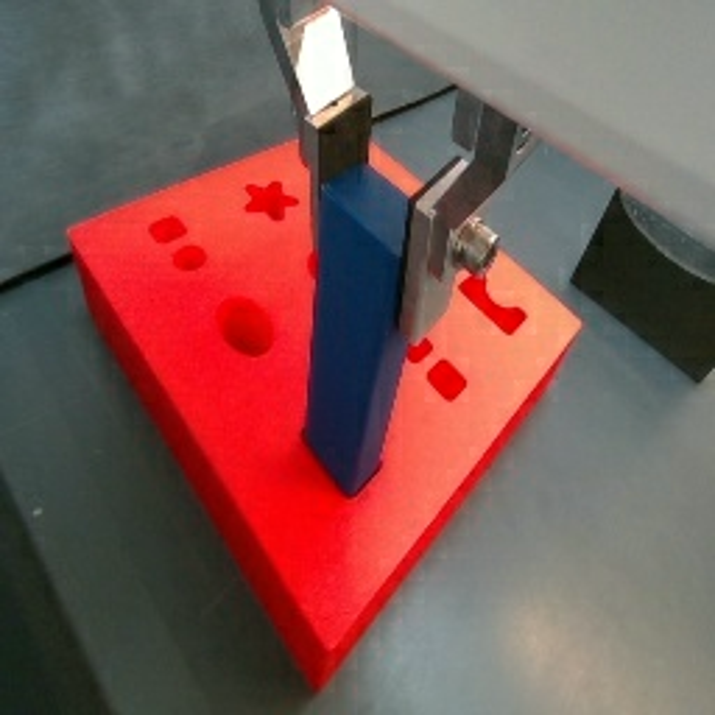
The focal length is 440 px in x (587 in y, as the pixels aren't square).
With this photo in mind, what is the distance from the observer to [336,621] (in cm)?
16.6

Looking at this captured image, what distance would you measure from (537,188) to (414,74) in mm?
183

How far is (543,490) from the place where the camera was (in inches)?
10.73

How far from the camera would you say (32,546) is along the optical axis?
20.6cm

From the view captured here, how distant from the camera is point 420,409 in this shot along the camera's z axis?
0.23 metres

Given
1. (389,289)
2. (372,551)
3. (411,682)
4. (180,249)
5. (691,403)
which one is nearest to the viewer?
(389,289)

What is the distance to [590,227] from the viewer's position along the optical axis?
0.46 m

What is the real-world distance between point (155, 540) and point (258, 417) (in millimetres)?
73

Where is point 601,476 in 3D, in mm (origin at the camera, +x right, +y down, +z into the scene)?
(167, 57, 286)

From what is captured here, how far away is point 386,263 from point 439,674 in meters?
0.16

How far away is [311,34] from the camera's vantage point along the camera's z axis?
114 mm

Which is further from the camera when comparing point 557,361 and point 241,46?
point 241,46

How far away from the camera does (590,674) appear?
0.22m

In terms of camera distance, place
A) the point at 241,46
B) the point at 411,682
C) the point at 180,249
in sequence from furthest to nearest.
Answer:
the point at 241,46
the point at 180,249
the point at 411,682

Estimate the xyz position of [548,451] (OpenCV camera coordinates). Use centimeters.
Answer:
(13.3, 4.5, 29.0)

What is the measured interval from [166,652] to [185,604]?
0.02 metres

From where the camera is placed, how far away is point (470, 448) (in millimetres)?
220

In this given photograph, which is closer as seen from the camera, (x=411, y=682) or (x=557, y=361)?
(x=411, y=682)

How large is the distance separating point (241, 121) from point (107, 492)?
0.868 ft

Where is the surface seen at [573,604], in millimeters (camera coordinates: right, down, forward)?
(123, 100, 236)

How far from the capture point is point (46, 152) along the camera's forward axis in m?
0.29

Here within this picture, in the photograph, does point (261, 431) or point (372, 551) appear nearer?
point (372, 551)

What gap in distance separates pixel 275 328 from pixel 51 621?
0.469 ft
